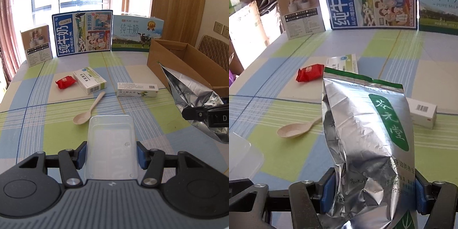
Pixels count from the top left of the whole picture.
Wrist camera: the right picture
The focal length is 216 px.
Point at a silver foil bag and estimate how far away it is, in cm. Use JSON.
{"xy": [364, 123], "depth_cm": 12.5}
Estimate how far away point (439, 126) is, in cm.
34.9
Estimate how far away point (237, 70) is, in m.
1.09
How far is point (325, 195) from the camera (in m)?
0.10
